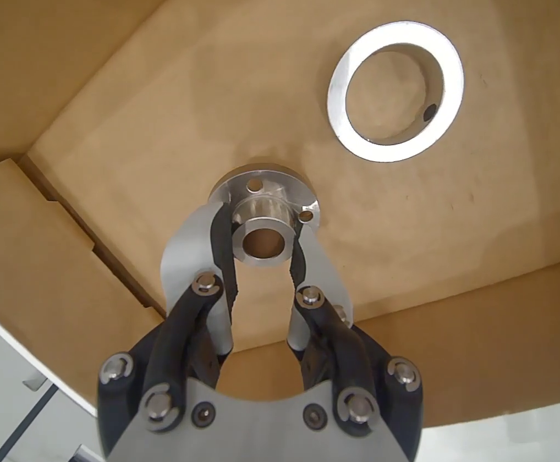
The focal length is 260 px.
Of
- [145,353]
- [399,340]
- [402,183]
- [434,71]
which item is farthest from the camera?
[399,340]

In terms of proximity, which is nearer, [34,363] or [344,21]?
[344,21]

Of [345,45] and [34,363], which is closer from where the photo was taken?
[345,45]

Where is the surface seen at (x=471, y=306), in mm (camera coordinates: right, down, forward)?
(106, 41, 149)

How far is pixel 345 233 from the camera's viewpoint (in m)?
0.147

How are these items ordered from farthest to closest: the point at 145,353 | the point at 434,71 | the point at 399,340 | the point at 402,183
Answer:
1. the point at 399,340
2. the point at 402,183
3. the point at 434,71
4. the point at 145,353

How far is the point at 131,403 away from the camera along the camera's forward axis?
0.063m

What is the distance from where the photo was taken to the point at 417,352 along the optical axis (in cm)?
14.6

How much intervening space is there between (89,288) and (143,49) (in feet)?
0.468

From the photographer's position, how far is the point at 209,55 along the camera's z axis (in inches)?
4.52

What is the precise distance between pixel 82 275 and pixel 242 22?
0.553 feet

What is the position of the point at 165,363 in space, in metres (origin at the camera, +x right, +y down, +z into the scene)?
(-0.030, 0.035, 0.066)

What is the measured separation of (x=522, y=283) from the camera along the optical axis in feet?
0.468

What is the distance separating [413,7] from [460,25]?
0.77 inches

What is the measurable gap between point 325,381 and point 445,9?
0.138 metres

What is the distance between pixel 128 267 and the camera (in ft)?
0.588

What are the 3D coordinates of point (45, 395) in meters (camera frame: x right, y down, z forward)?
(-0.462, 0.327, 0.455)

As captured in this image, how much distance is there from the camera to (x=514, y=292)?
14.2 cm

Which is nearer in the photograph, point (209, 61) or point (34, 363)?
point (209, 61)

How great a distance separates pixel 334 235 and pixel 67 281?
0.542 feet

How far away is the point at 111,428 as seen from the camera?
5.8cm

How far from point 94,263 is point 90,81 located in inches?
4.31

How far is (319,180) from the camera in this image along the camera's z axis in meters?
0.136
